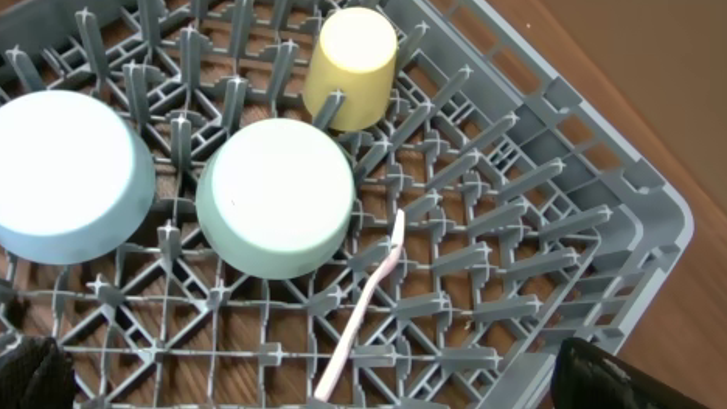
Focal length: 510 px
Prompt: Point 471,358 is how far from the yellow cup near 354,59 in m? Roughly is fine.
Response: It's about 0.24 m.

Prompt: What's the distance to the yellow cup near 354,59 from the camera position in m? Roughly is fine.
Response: Maybe 0.37 m.

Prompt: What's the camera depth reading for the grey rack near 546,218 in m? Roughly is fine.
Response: It's roughly 0.49 m from the lens.

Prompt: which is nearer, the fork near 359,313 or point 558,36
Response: the fork near 359,313

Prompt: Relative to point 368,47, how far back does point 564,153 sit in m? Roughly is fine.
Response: By about 0.11 m.

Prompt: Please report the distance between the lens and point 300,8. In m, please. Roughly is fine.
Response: Maybe 0.49 m.

